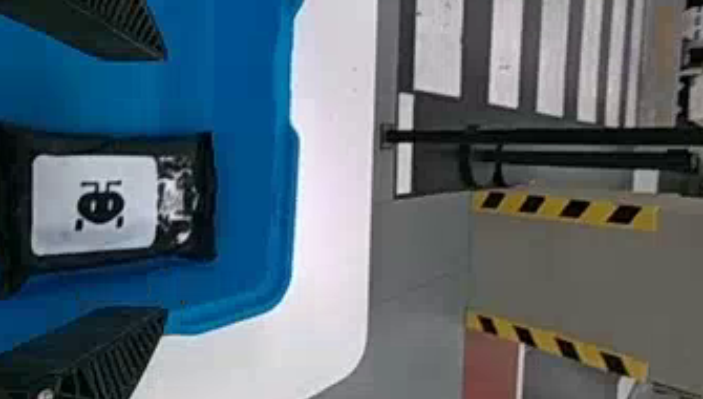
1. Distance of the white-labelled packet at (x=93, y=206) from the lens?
24.4 cm
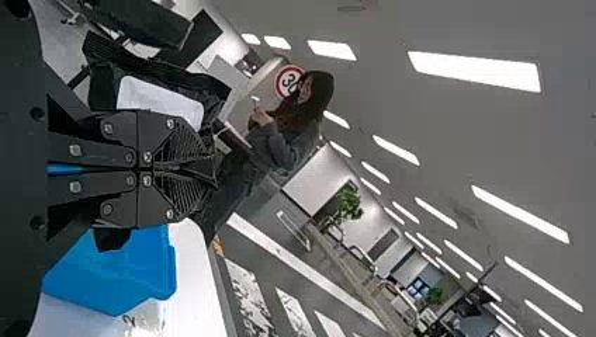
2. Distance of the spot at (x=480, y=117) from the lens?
301.3 cm
